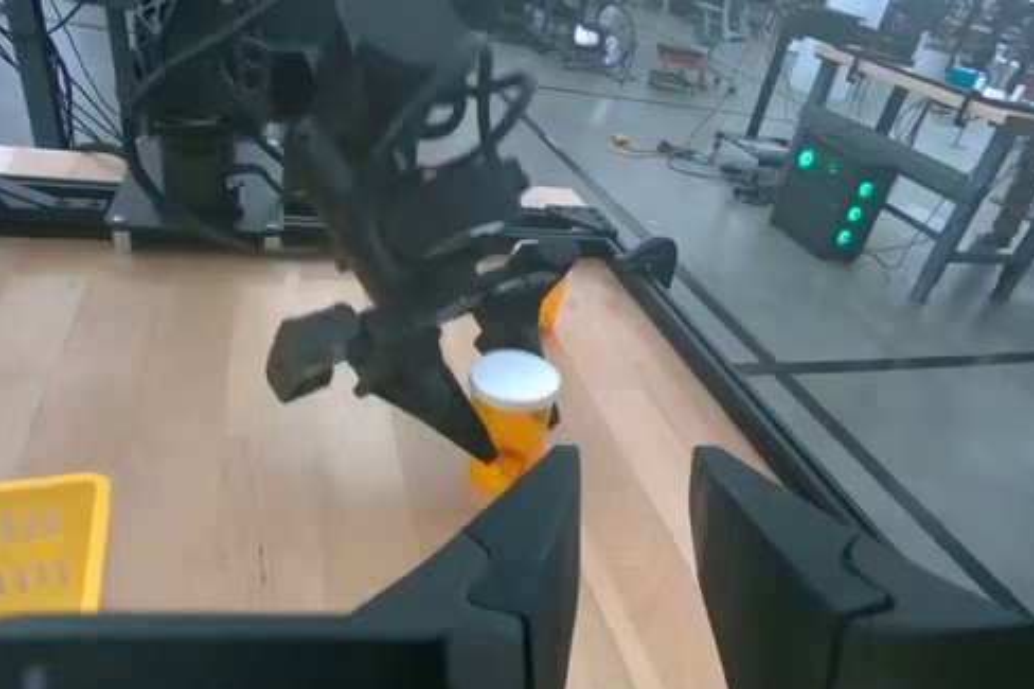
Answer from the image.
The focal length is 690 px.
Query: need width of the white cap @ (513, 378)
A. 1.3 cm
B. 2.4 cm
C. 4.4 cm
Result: C.
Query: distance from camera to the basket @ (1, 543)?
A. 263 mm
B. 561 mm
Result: A.
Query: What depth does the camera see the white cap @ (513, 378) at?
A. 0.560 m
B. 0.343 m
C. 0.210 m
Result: B.
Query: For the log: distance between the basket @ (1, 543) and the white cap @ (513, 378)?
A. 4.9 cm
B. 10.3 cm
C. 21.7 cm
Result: C.
